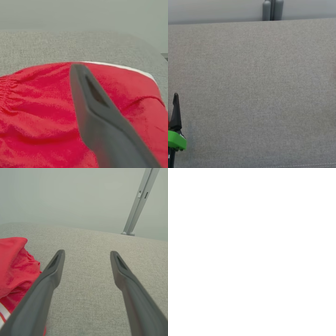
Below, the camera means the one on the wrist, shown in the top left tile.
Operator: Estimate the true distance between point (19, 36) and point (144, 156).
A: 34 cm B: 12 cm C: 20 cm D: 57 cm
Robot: A
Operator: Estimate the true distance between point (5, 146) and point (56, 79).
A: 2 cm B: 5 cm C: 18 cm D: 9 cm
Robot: D
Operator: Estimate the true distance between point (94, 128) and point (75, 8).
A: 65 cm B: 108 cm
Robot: A
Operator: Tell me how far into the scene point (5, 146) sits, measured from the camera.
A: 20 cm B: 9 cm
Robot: A
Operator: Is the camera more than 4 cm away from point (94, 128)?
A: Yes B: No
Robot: A
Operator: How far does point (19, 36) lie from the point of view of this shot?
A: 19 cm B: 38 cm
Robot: B
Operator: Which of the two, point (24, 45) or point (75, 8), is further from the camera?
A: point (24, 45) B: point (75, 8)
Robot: B
